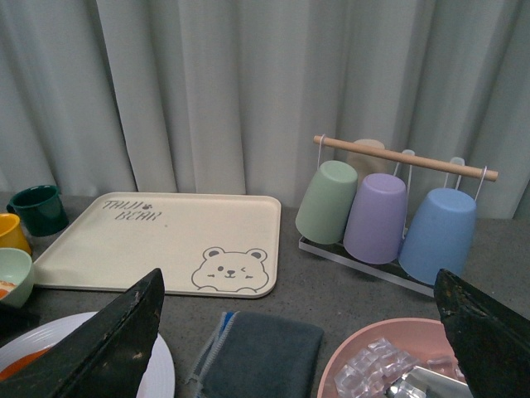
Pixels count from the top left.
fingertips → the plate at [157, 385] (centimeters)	31.9
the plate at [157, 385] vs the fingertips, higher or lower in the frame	lower
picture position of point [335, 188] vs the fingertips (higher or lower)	higher
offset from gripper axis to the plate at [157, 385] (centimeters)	left by 12.1, then down by 26.8
